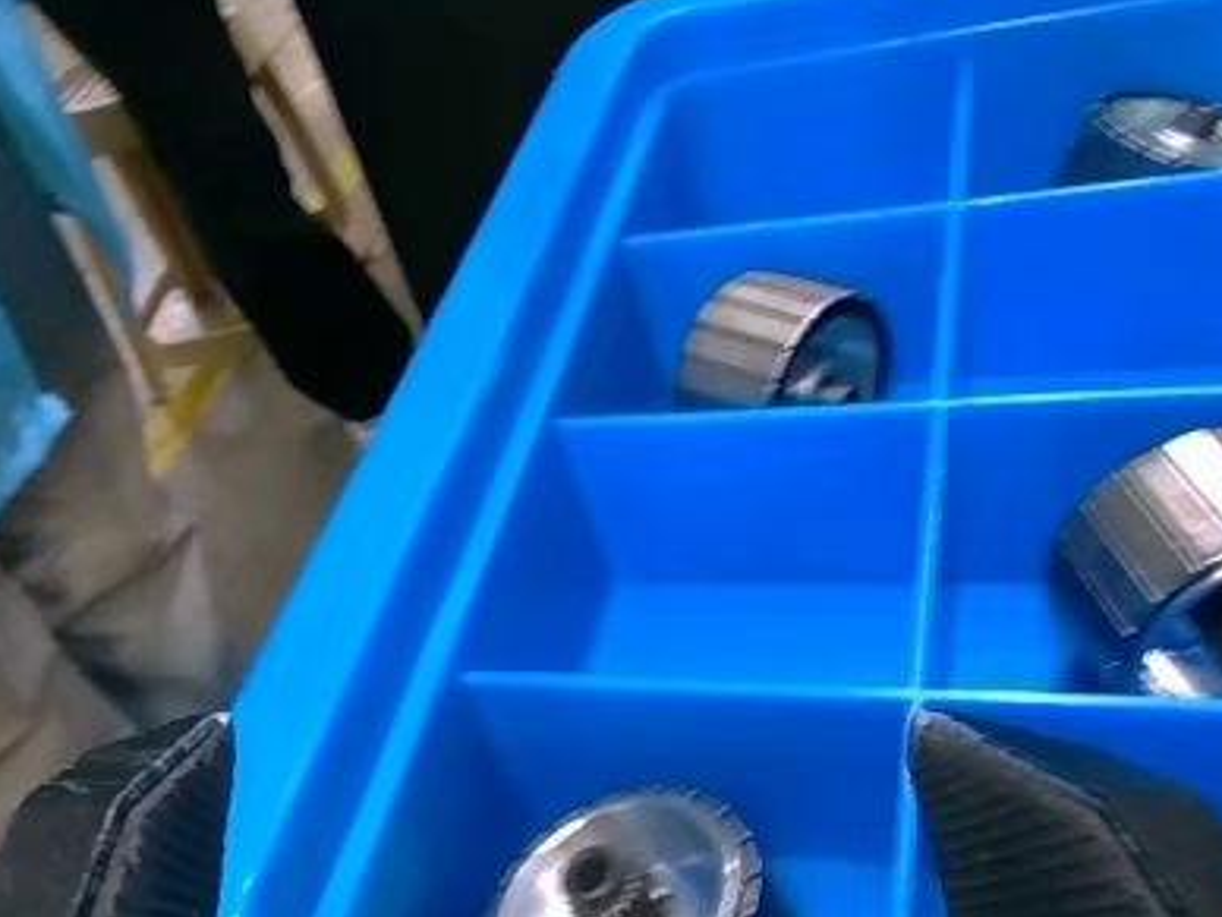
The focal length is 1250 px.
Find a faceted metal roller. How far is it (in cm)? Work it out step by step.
Location: (776, 338)
Edges: (691, 335), (886, 349)
Apparent size = sqrt((886 - 691)^2 + (349 - 335)^2) = 196 px
Real size: about 2.9 cm
Distance = focal length * real size / apparent size = 1250 * 2.9 / 196 = 18.5 cm
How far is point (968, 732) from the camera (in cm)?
9.4
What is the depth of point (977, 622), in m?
0.171
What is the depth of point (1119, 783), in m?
0.080
